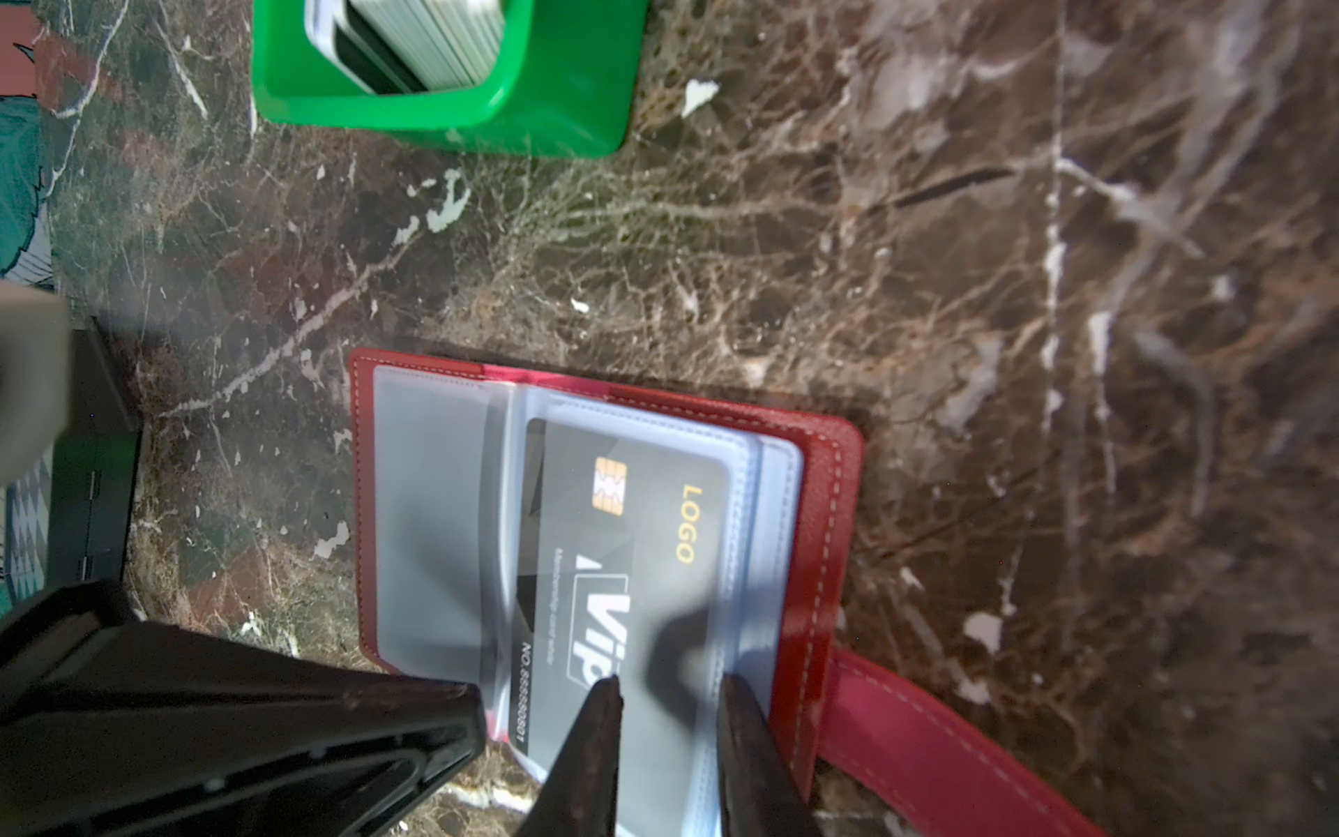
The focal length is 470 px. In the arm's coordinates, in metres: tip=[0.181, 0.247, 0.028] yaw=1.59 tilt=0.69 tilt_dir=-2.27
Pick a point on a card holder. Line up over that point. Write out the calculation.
Card holder: pixel (818, 522)
Going straight down, the gripper lands at: (672, 691)
Gap right in the image ≈ 0.028 m
Gap up in the image ≈ 0.034 m
Image right, in the arm's axes = (cos(yaw), sin(yaw)) = (cos(1.59), sin(1.59)) = (-0.019, 1.000)
Image up, in the arm's axes = (-sin(yaw), cos(yaw)) = (-1.000, -0.019)
Move = gap right · image right + gap up · image up = 0.028 · (-0.019, 1.000) + 0.034 · (-1.000, -0.019) = (-0.035, 0.027) m
New position = tip + move = (0.181, 0.247) + (-0.035, 0.027) = (0.146, 0.274) m
Distance to move = √((-0.035)² + 0.027²) = 0.044 m
Lined up already (within 0.02 m)? 0.044 ≥ 0.02, so no
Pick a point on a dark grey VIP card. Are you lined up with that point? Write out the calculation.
Dark grey VIP card: pixel (623, 552)
Going straight down, the gripper lands at: (672, 691)
Gap right in the image ≈ -0.013 m
Gap up in the image ≈ 0.025 m
Image right, in the arm's axes = (cos(yaw), sin(yaw)) = (cos(1.59), sin(1.59)) = (-0.019, 1.000)
Image up, in the arm's axes = (-sin(yaw), cos(yaw)) = (-1.000, -0.019)
Move = gap right · image right + gap up · image up = -0.013 · (-0.019, 1.000) + 0.025 · (-1.000, -0.019) = (-0.025, -0.013) m
New position = tip + move = (0.181, 0.247) + (-0.025, -0.013) = (0.156, 0.234) m
Distance to move = √((-0.025)² + (-0.013)²) = 0.028 m
Lined up (within 0.02 m)? 0.028 ≥ 0.02, so no
